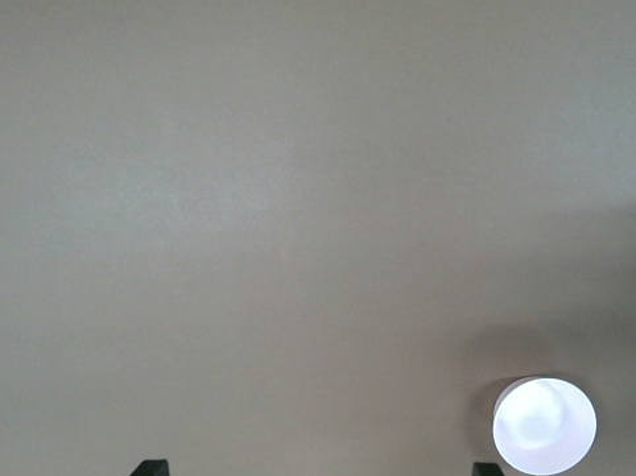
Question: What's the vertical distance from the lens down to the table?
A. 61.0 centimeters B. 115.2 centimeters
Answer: A

